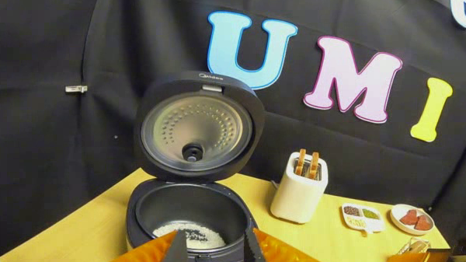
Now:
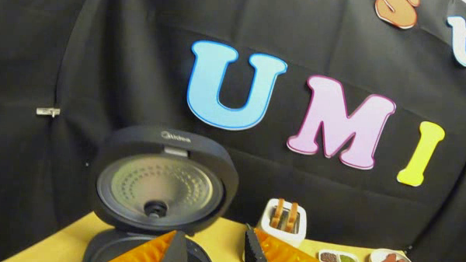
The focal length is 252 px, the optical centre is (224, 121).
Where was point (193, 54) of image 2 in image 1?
[209, 23]
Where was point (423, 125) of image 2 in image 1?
[431, 81]
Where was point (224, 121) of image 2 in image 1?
[245, 83]
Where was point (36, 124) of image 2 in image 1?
[65, 101]
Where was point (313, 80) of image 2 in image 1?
[323, 41]
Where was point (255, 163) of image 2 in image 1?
[275, 120]
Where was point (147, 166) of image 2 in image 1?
[186, 107]
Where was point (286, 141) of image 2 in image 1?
[302, 97]
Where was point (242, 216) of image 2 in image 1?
[266, 173]
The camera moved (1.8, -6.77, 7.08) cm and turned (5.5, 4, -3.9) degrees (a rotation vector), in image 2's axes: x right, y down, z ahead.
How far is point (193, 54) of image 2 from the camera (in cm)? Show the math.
Match in image 1: (209, 23)
Lens distortion: too large to triangulate
Depth by eye: about 83.8 cm
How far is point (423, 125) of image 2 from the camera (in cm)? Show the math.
Match in image 1: (431, 81)
Lens distortion: too large to triangulate
Depth by eye: about 74.5 cm
